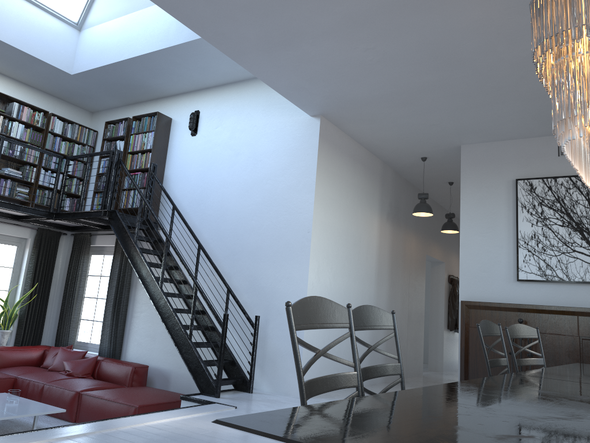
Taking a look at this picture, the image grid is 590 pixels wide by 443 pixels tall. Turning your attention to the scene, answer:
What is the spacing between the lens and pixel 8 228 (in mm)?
7588

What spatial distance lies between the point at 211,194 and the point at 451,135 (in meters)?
3.28

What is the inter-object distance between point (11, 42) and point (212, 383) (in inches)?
200

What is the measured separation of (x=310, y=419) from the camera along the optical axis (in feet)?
3.24

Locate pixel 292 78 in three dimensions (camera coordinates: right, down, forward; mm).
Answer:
(-27, -1293, 5406)

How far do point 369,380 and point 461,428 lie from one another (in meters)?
6.54

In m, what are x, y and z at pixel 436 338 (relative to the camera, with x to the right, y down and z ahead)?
(2.87, 2.78, 10.36)

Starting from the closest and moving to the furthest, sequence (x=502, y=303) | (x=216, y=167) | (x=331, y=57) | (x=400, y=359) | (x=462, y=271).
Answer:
(x=400, y=359)
(x=331, y=57)
(x=502, y=303)
(x=462, y=271)
(x=216, y=167)

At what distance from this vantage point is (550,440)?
98 centimetres

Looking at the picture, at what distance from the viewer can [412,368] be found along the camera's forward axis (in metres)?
8.69

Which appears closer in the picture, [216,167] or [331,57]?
[331,57]

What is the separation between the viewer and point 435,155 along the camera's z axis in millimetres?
7465

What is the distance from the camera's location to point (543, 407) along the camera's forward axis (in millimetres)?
1414

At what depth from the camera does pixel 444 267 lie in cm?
1059

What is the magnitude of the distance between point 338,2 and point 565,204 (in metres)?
3.88

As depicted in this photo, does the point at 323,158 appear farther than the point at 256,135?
No

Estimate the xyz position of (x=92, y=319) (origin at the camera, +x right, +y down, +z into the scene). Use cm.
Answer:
(-314, 183, 791)

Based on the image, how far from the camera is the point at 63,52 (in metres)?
7.32

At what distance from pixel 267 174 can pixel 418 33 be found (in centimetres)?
282

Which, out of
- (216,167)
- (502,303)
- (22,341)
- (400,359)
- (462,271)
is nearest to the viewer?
(400,359)

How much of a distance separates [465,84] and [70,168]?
6165mm

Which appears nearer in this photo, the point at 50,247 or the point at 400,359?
the point at 400,359

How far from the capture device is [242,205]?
665cm
